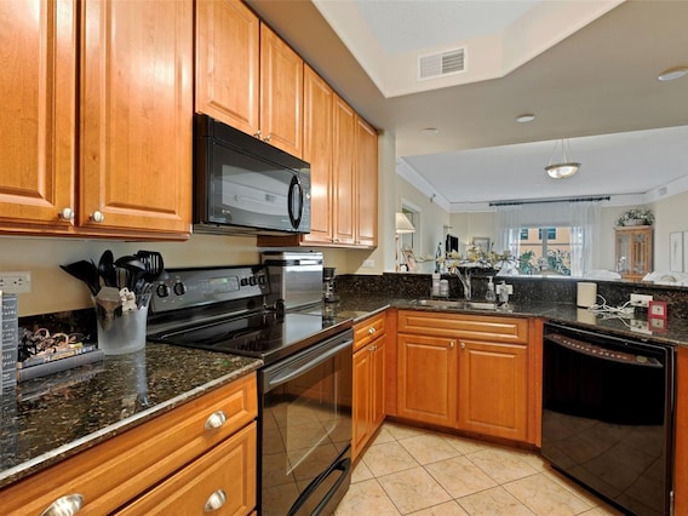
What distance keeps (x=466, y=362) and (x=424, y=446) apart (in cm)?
62

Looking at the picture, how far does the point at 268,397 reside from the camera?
48.3 inches

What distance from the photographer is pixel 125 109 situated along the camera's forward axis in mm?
1093

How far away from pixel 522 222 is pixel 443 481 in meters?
8.14

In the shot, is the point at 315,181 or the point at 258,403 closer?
the point at 258,403

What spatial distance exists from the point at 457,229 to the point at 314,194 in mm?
8099

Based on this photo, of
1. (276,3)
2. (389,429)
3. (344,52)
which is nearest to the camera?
(276,3)

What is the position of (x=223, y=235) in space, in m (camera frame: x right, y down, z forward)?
(-0.64, -0.12, 1.95)

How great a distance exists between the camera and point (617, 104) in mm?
2348

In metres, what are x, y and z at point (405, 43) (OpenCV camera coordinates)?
(0.38, -1.33, 2.20)

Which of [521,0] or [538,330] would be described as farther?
[538,330]

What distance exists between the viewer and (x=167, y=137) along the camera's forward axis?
4.03 feet

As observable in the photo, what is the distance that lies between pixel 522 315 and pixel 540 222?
24.7 ft

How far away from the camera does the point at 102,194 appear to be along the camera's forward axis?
1.03m

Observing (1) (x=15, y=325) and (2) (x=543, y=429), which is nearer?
(1) (x=15, y=325)

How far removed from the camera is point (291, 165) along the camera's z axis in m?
1.82

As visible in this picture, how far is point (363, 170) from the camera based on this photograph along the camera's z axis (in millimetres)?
2851

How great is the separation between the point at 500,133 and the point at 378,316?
6.37 ft

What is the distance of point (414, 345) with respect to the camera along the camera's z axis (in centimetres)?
247

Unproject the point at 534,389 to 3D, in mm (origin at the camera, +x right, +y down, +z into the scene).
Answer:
(1181, 812, 2169)

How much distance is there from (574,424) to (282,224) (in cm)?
188

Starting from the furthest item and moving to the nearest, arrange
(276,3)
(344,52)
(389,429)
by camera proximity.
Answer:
(389,429), (344,52), (276,3)

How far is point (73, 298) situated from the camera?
131 centimetres
